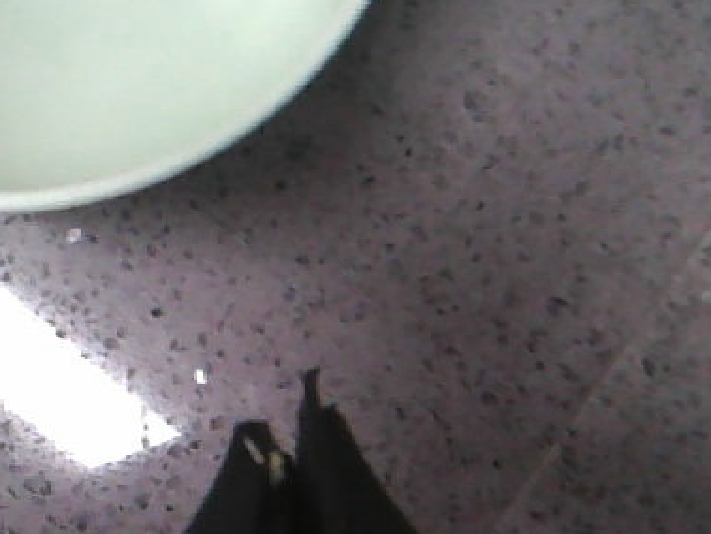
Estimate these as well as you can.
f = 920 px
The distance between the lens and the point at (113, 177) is 14.3 cm.
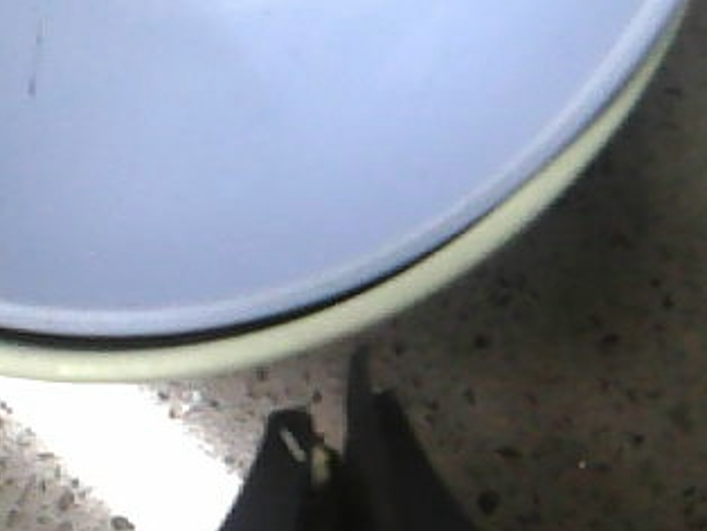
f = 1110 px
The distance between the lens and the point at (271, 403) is 16.8 cm.
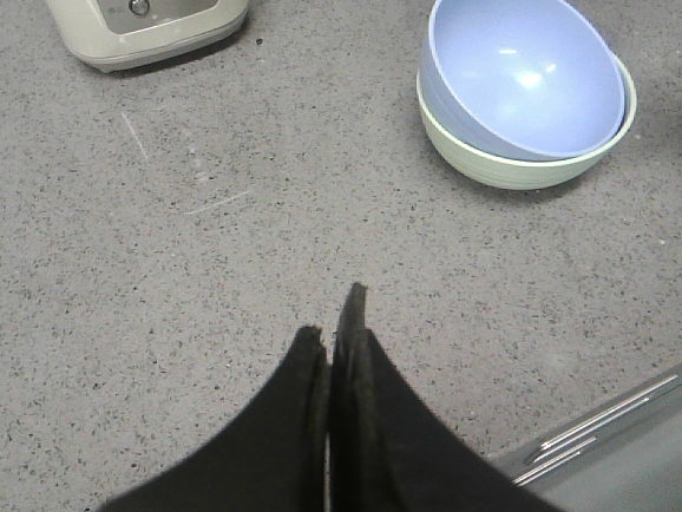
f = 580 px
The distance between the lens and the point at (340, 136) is 42.0 cm.
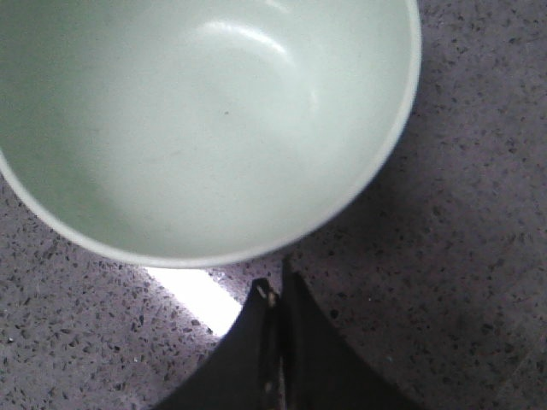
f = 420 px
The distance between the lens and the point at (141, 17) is 16.4 cm.
